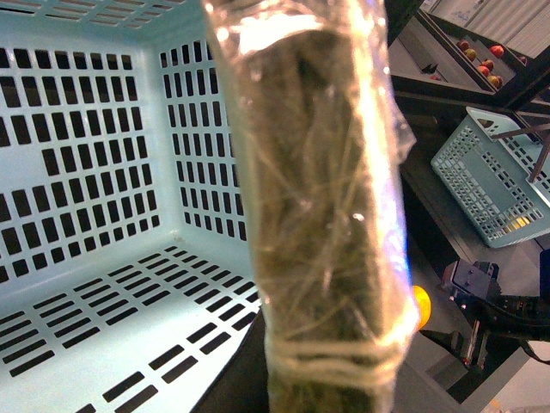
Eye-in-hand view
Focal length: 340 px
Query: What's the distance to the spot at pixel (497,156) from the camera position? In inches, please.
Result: about 35.6 inches
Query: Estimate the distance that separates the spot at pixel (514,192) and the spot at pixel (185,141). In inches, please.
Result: about 35.3 inches
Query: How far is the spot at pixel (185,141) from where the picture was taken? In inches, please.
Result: about 13.2 inches
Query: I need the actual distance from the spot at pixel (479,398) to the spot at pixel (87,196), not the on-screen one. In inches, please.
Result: about 24.3 inches
